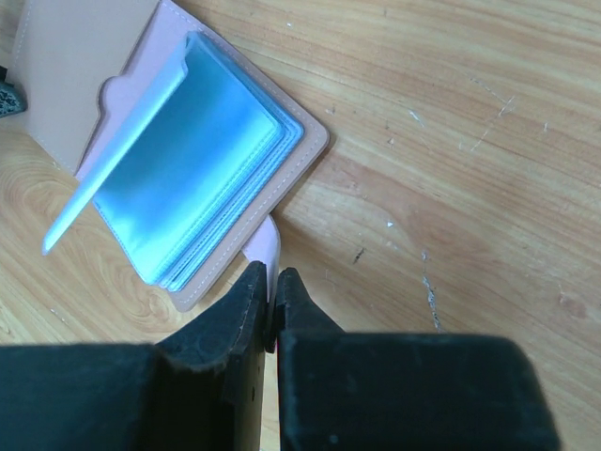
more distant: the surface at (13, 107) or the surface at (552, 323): The surface at (13, 107).
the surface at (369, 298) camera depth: 16 cm.
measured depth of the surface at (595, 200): 13 cm.
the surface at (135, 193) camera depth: 19 cm.
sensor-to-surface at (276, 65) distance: 17 cm.
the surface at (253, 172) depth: 17 cm.
